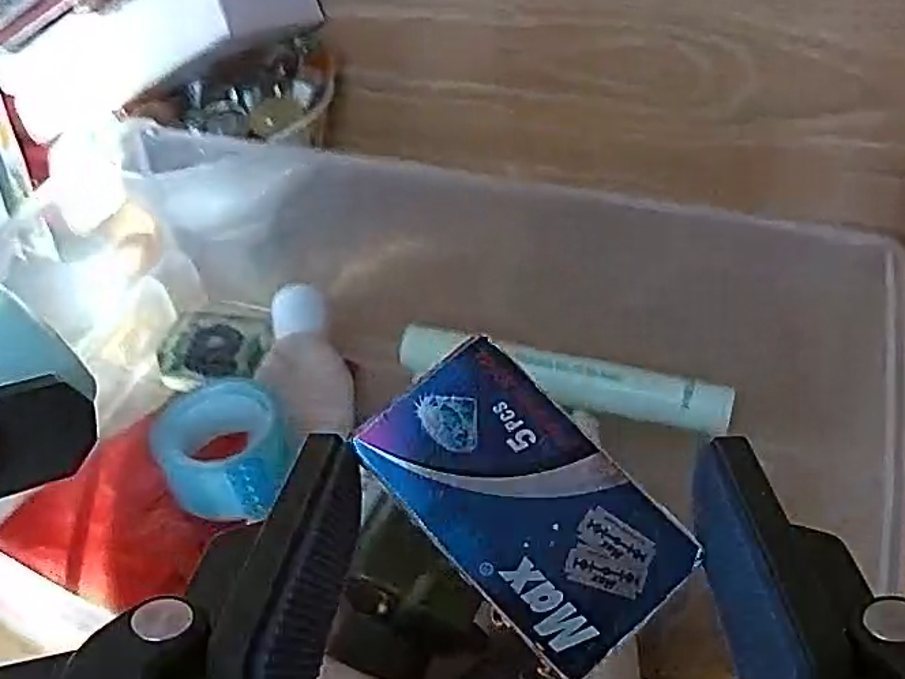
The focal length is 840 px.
Input: Wider than 1 centimetre? I mean the small blue packet.
Output: yes
Input: Depth reading at the tape roll located at 229,488 in cm?
Output: 20.3
